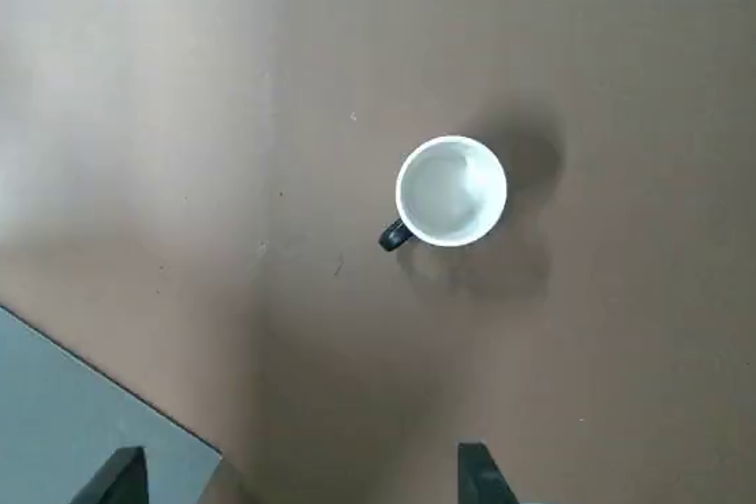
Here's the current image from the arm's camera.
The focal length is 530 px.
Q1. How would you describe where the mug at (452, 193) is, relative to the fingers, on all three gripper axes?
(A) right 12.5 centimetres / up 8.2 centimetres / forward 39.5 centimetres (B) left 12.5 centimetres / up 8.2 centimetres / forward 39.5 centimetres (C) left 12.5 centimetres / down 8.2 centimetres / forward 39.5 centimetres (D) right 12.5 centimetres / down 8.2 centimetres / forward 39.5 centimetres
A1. A

